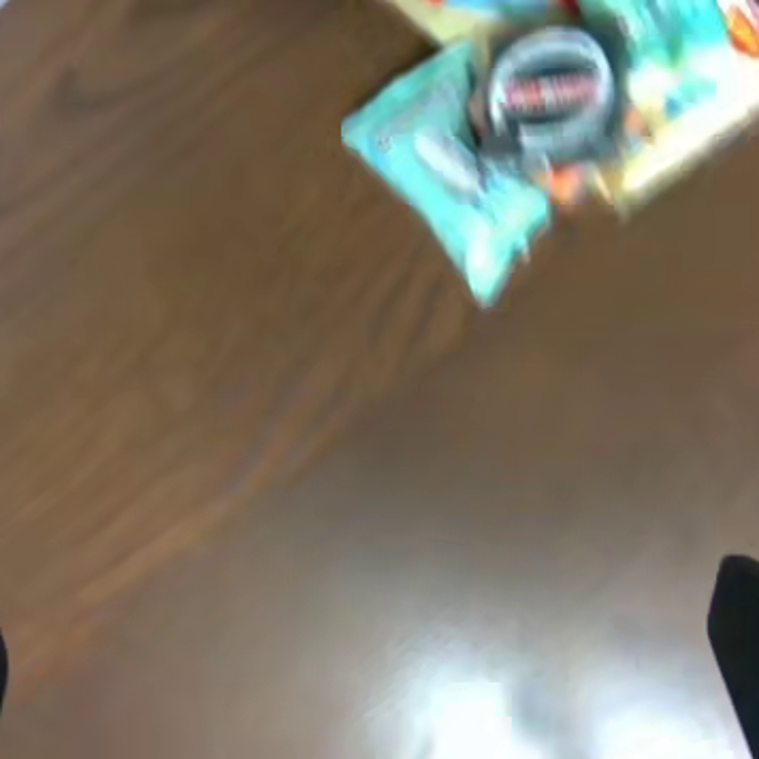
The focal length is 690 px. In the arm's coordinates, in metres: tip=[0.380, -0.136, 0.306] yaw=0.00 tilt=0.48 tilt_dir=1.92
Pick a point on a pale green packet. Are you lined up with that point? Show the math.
Pale green packet: pixel (480, 205)
Where the gripper would land: (432, 452)
Error right in the image ≈ 0.026 m
Error up in the image ≈ 0.133 m
Image right, in the arm's axes = (cos(yaw), sin(yaw)) = (cos(0.00), sin(0.00)) = (1.000, 0.000)
Image up, in the arm's axes = (-sin(yaw), cos(yaw)) = (0.000, 1.000)
Move = error right × image right + error up × image up = 0.026 × (1.000, 0.000) + 0.133 × (0.000, 1.000) = (0.026, 0.133) m
Goal = tip + move = (0.380, -0.136) + (0.026, 0.133) = (0.406, -0.003) m
Distance to move = √(0.026² + 0.133²) = 0.136 m
Lined up (within 0.02 m)? 0.136 ≥ 0.02, so no
